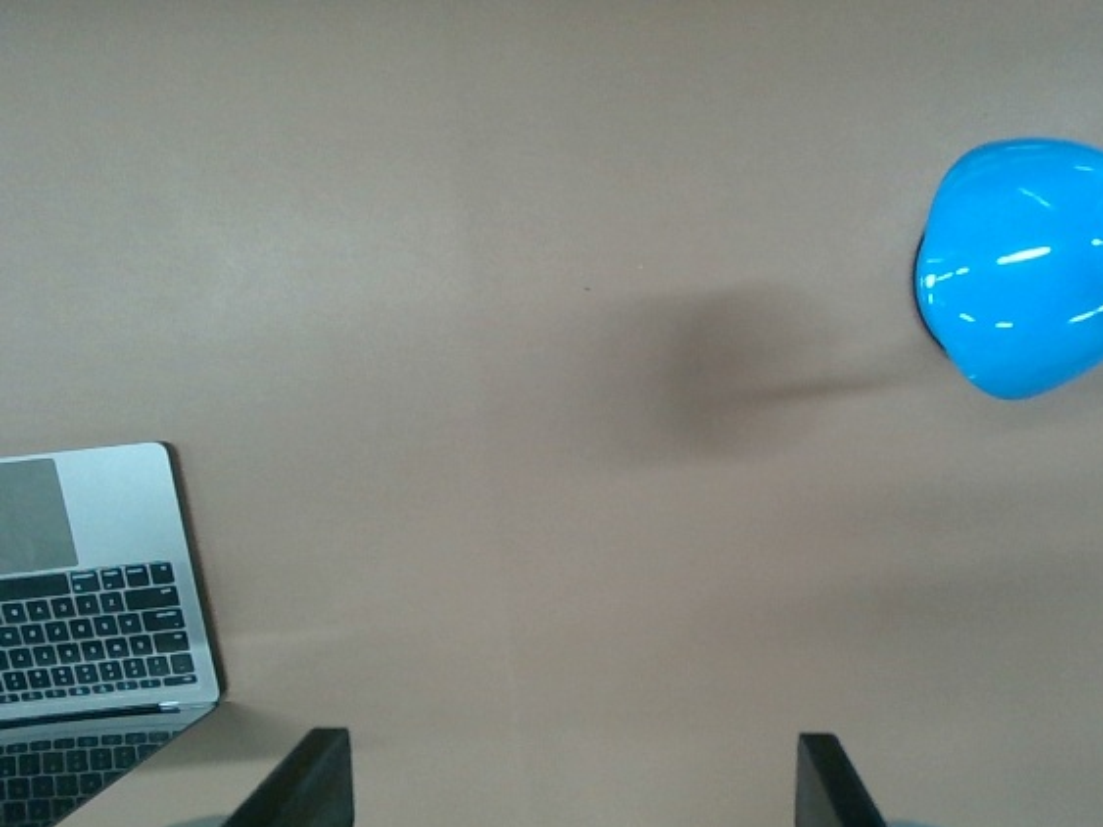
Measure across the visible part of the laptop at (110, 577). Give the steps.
Physical size ≈ 23.9 cm
Opposite edges: (110, 447), (110, 782)
Apparent size = 782 - 447 = 335 px
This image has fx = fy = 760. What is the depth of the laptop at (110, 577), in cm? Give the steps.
Distance = focal length · physical size / apparent size = 760 · 23.9 / 335 = 54.2 cm
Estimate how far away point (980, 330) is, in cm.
33.6
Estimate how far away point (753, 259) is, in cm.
55.7
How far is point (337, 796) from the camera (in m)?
0.144
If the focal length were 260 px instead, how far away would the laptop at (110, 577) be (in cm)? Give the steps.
Distance = focal length · physical size / apparent size = 260 · 23.9 / 335 = 18.5 cm
